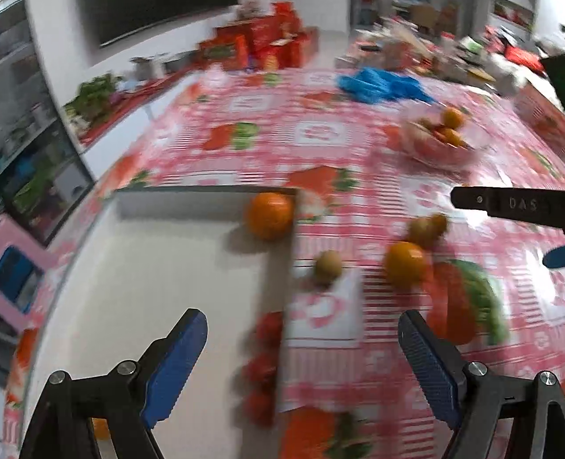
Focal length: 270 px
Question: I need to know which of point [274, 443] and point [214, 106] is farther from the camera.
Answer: point [214, 106]

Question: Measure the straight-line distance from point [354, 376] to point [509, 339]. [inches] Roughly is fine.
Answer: 5

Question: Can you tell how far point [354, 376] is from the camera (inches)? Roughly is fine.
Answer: 6

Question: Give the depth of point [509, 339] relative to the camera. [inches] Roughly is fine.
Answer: 6

